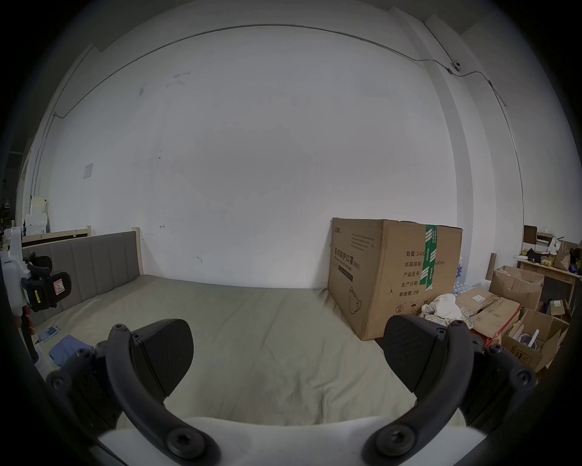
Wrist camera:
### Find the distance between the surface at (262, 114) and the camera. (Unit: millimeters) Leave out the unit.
1063

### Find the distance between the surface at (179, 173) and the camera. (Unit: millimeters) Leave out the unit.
1057

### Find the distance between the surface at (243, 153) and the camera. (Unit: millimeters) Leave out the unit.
1083

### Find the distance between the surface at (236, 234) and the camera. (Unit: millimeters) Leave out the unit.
1127

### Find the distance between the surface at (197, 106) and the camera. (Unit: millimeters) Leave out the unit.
1010

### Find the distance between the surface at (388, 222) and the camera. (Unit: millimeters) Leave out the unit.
548

